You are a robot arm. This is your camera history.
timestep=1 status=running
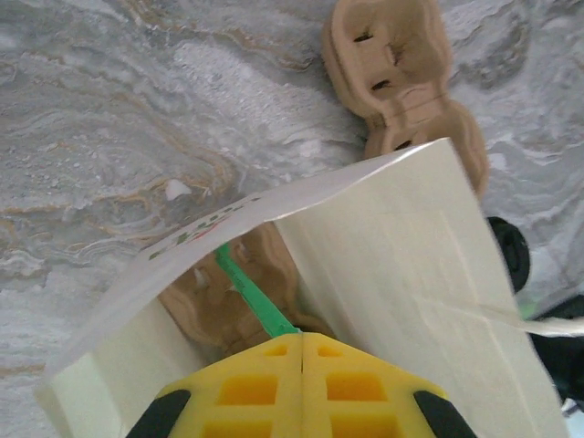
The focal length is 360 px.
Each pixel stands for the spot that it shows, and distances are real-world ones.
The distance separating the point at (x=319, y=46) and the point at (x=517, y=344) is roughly thirty-three centimetres.
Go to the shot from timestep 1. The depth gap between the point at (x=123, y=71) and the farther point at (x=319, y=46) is five centimetres.
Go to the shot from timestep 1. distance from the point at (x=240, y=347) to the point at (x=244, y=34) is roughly twenty-eight centimetres
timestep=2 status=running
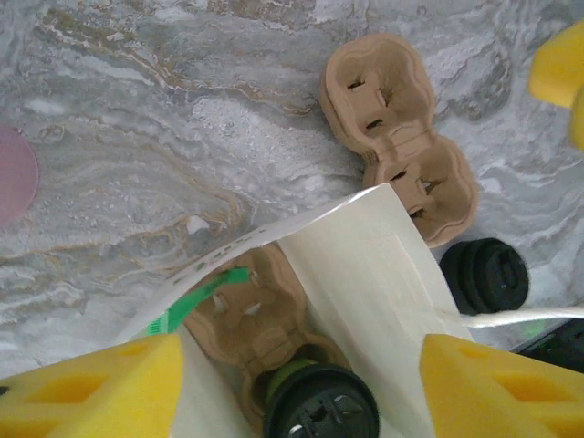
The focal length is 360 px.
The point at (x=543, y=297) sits forty-seven centimetres from the camera.
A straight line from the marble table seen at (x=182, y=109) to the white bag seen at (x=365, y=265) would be twenty-seven centimetres long.
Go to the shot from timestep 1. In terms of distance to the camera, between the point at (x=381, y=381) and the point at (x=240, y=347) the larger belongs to the point at (x=240, y=347).
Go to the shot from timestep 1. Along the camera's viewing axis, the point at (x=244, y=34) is thirty-three centimetres out.
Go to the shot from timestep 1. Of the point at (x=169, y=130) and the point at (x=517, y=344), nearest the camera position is the point at (x=517, y=344).
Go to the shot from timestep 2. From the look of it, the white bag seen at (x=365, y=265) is nineteen centimetres from the camera.
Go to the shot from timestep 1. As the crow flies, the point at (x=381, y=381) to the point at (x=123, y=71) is thirty-three centimetres.
